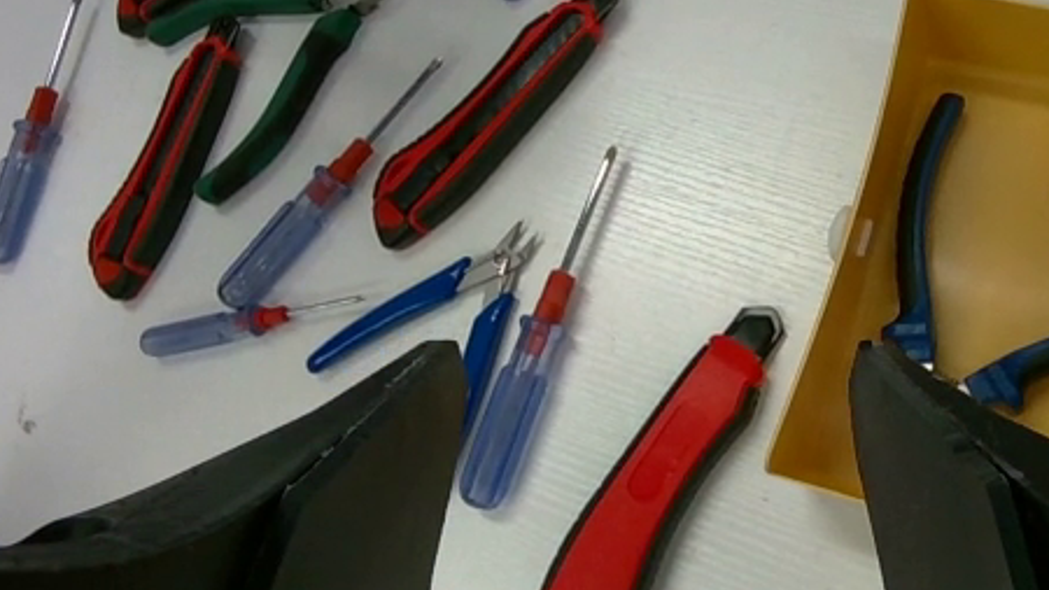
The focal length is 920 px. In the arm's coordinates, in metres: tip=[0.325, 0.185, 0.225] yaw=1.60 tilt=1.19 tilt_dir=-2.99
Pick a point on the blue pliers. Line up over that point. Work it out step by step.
Blue pliers: at (998, 383)
Spot straight below the gripper: (818, 456)
Gap right in the image ≈ 0.065 m
Gap up in the image ≈ 0.023 m
Image right, in the arm's axes = (cos(yaw), sin(yaw)) = (cos(1.60), sin(1.60)) = (-0.029, 1.000)
Image up, in the arm's axes = (-sin(yaw), cos(yaw)) = (-1.000, -0.029)
Move = gap right * image right + gap up * image up = 0.065 * (-0.029, 1.000) + 0.023 * (-1.000, -0.029) = (-0.025, 0.064) m
Target = tip + move = (0.325, 0.185) + (-0.025, 0.064) = (0.300, 0.249) m
Length of the move = sqrt((-0.025)^2 + 0.064^2) = 0.069 m
Already lined up (within 0.02 m)? 0.069 >= 0.02, so no
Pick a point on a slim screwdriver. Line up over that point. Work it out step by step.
Slim screwdriver: at (502, 437)
Spot straight below the gripper: (818, 456)
Gap right in the image ≈ -0.129 m
Gap up in the image ≈ 0.011 m
Image right, in the arm's axes = (cos(yaw), sin(yaw)) = (cos(1.60), sin(1.60)) = (-0.029, 1.000)
Image up, in the arm's axes = (-sin(yaw), cos(yaw)) = (-1.000, -0.029)
Move = gap right * image right + gap up * image up = -0.129 * (-0.029, 1.000) + 0.011 * (-1.000, -0.029) = (-0.007, -0.129) m
Target = tip + move = (0.325, 0.185) + (-0.007, -0.129) = (0.318, 0.056) m
Length of the move = sqrt((-0.007)^2 + (-0.129)^2) = 0.129 m
Already lined up (within 0.02 m)? 0.129 >= 0.02, so no
